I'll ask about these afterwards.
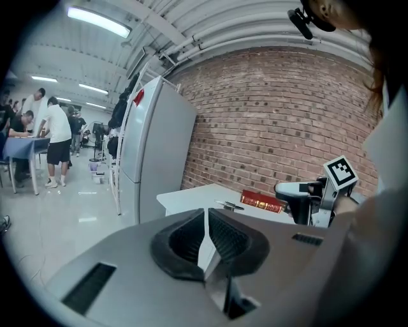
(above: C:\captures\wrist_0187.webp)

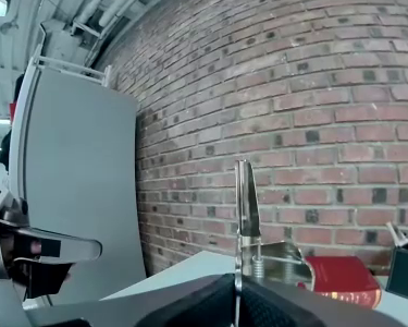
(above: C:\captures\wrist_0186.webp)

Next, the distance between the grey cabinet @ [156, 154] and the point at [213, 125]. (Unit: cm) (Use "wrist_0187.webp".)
The segment joining the grey cabinet @ [156, 154] and the point at [213, 125] has a length of 62.5 cm.

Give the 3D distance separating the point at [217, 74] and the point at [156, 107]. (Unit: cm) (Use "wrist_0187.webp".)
In the real scene, the point at [217, 74] and the point at [156, 107] are separated by 95.9 cm, point to point.

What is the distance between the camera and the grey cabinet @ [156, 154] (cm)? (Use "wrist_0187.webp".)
The z-distance from the camera to the grey cabinet @ [156, 154] is 73.5 cm.

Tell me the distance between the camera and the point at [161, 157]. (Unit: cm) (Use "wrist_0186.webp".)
The point at [161, 157] sits 81.0 cm from the camera.

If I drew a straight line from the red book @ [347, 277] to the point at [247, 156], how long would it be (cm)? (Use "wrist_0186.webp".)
The distance of the red book @ [347, 277] from the point at [247, 156] is about 44.5 cm.

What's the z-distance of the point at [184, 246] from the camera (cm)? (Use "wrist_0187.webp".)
The distance between the camera and the point at [184, 246] comes out to 6.7 cm.

